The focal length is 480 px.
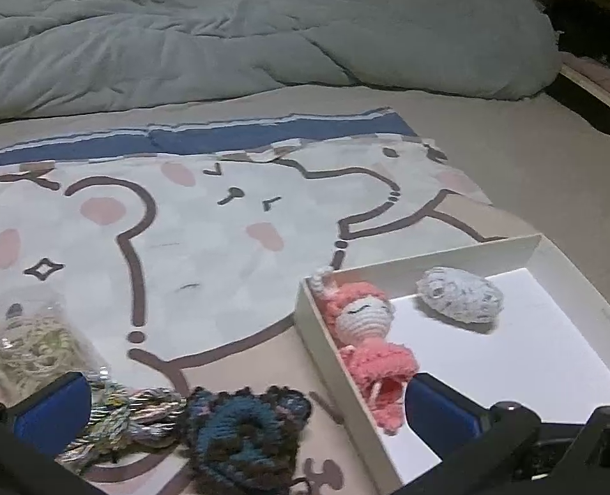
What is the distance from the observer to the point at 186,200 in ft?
1.628

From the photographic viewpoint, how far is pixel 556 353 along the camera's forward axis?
1.437 feet

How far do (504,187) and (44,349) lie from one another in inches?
26.48

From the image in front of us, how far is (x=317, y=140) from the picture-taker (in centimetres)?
63.9

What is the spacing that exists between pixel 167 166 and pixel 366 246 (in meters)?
0.241

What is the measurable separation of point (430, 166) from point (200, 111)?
346 millimetres

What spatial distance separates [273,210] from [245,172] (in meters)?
0.072

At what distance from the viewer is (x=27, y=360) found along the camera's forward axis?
0.279m

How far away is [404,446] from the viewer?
33.5 centimetres

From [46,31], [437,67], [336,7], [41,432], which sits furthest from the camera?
[437,67]

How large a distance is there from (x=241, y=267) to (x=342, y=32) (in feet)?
1.884

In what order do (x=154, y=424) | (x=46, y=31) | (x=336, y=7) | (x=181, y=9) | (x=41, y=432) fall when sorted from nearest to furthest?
(x=41, y=432), (x=154, y=424), (x=46, y=31), (x=181, y=9), (x=336, y=7)

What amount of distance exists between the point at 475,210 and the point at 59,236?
1.599 ft

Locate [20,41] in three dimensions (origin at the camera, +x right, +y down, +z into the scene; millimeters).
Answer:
(-410, -313, 568)

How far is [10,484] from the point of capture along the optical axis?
0.208 ft

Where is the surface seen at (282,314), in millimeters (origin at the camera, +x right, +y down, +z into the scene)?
(-19, 58, 416)

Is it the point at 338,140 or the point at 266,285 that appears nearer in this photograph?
the point at 266,285

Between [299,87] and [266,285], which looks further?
[299,87]

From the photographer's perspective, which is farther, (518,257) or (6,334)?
(518,257)

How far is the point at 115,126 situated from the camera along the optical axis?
0.607m

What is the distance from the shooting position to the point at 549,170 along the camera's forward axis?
2.640ft

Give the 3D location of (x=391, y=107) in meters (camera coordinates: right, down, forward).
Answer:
(0.153, -0.242, 0.795)

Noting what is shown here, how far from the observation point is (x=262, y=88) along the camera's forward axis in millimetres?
771
